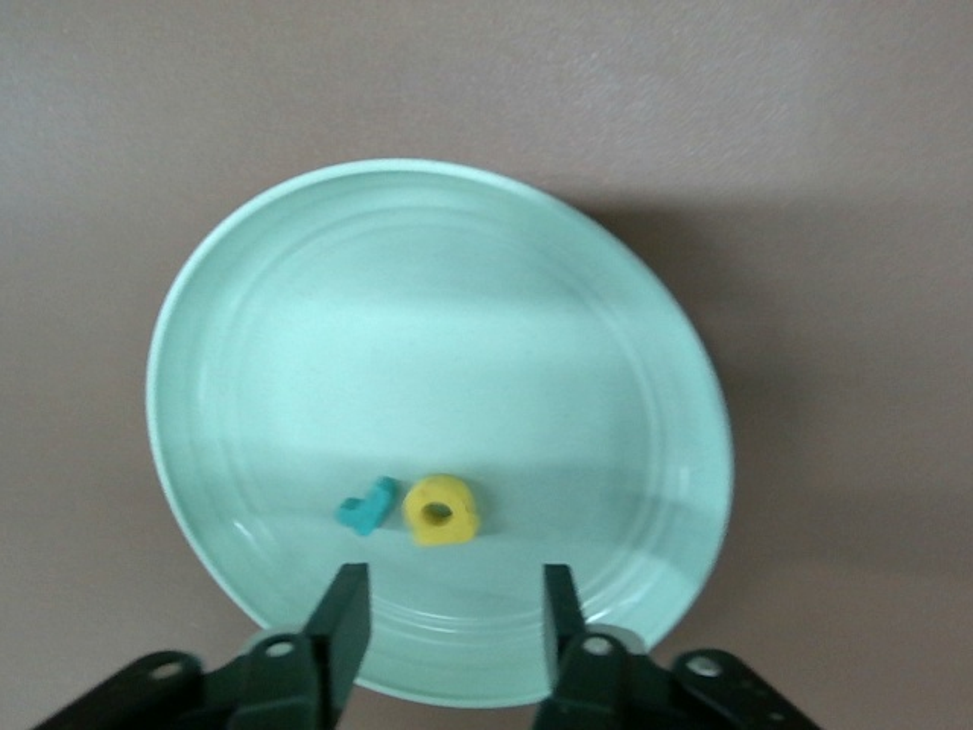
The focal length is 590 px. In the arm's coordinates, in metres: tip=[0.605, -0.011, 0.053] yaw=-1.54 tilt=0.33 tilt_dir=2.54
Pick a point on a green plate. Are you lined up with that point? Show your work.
Green plate: pixel (406, 320)
Spot straight below the gripper: (491, 493)
Offset right in the picture ~ -0.028 m
Offset up in the picture ~ 0.064 m
Picture right, in the arm's axes = (cos(yaw), sin(yaw)) = (cos(-1.54), sin(-1.54)) = (0.031, -1.000)
Picture up, in the arm's axes = (-sin(yaw), cos(yaw)) = (1.000, 0.031)
Move = offset right * picture right + offset up * picture up = -0.028 * (0.031, -1.000) + 0.064 * (1.000, 0.031) = (0.063, 0.030) m
New position = tip + move = (0.605, -0.011) + (0.063, 0.030) = (0.668, 0.019) m
Distance to move = sqrt(0.063**2 + 0.030**2) = 0.070 m
Lined up (within 0.02 m)? 0.070 >= 0.02, so no
